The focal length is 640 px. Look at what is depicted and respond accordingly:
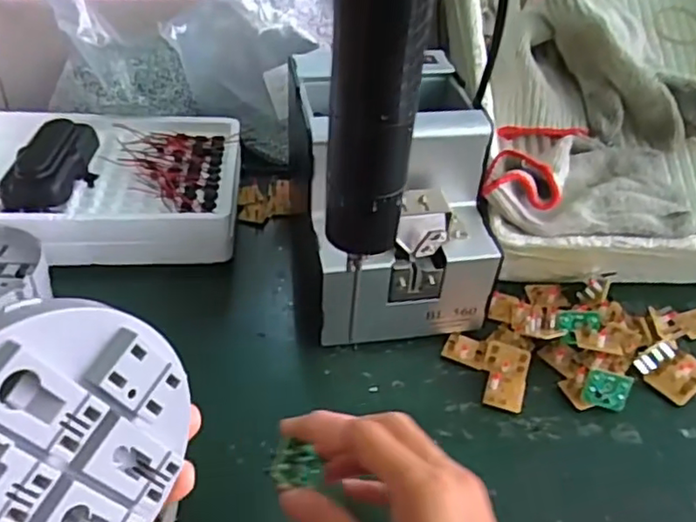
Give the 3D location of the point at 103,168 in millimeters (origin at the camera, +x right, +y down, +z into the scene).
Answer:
(-209, -79, 544)

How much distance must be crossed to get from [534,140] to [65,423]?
471 mm

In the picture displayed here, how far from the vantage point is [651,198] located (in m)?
0.488

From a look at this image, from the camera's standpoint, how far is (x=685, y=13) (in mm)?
628

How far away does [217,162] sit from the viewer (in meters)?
0.559

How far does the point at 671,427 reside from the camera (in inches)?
16.51

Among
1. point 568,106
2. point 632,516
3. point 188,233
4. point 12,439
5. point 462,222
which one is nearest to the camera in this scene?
point 12,439

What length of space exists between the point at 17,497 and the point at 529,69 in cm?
49.3

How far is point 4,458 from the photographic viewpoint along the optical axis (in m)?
0.186

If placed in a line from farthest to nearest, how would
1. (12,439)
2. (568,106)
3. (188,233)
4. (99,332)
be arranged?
(568,106) > (188,233) > (99,332) > (12,439)

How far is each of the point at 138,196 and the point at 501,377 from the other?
0.317m

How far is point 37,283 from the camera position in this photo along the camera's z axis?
1.397ft

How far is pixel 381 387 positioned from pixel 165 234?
204 millimetres

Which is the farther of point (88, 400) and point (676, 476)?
point (676, 476)

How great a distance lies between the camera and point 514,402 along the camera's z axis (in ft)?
1.395

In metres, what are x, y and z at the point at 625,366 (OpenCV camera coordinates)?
(0.196, 0.074, 0.448)

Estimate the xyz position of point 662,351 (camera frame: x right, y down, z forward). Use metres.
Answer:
(0.224, 0.064, 0.452)

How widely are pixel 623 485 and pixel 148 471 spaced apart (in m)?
0.294

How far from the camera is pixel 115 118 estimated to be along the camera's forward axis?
0.574 m

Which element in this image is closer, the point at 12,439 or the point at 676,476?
the point at 12,439

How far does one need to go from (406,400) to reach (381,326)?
5.3cm

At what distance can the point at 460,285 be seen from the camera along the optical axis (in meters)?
0.443

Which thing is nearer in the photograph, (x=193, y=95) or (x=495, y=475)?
(x=495, y=475)
